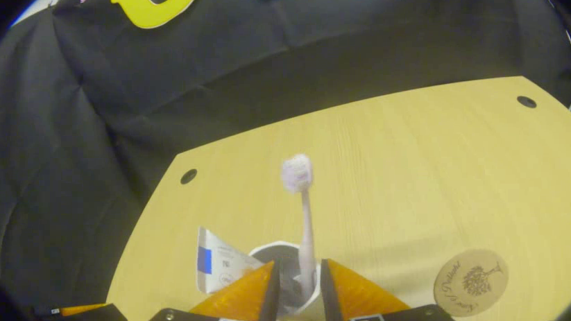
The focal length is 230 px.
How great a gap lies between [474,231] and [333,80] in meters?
0.469

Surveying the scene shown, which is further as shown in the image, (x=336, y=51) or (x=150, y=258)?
(x=336, y=51)

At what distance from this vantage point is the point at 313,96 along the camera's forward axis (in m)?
0.565

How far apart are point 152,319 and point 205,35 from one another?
24.64 inches

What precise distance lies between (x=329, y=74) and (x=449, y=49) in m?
0.314

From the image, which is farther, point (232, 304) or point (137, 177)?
point (137, 177)

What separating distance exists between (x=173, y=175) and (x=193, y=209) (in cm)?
27.8

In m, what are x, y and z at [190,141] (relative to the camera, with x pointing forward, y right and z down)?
(0.751, -0.330, -0.084)

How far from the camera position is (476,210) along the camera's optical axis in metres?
0.198

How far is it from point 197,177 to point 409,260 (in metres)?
0.541

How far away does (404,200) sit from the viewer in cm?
26.4

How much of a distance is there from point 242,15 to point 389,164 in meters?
0.485

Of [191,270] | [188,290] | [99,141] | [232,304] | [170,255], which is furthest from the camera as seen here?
[99,141]

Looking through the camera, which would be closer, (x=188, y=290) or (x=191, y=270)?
(x=188, y=290)

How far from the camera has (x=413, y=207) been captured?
9.79 inches

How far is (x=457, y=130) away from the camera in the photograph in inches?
12.37

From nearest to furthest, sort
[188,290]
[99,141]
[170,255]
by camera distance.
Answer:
[188,290], [170,255], [99,141]

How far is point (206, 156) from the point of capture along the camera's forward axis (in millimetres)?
669

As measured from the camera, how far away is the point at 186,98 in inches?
24.69

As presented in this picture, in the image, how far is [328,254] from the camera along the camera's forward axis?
0.249m

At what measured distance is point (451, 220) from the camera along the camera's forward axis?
0.208 meters

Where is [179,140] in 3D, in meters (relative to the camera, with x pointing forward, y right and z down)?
(0.758, -0.378, -0.091)

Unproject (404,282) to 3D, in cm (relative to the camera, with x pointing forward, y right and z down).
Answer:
(17.9, 12.2, 13.7)
